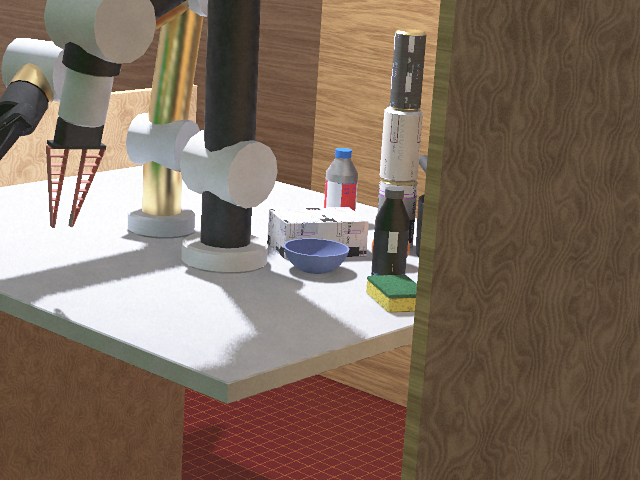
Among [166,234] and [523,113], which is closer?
[523,113]

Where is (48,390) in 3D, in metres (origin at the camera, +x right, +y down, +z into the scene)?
(-0.559, 0.310, 3.001)

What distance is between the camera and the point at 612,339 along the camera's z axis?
193.9 cm

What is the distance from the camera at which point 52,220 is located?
2121 millimetres

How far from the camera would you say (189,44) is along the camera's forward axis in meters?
2.48

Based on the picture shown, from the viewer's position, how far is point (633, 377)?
6.591 ft

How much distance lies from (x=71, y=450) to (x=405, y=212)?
114.4 centimetres

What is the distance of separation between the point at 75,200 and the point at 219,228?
0.938 feet

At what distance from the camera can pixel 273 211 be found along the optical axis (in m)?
2.49

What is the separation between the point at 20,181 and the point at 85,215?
26.4 cm

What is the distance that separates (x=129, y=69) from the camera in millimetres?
6811

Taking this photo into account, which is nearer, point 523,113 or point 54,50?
point 523,113

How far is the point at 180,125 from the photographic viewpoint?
8.123ft

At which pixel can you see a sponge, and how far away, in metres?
(393, 292), 2.190 metres

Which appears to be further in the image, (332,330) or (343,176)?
(343,176)

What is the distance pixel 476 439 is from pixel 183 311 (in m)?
0.57

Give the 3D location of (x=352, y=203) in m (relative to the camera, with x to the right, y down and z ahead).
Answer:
(0.059, -0.067, 2.661)

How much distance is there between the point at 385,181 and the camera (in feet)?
8.21
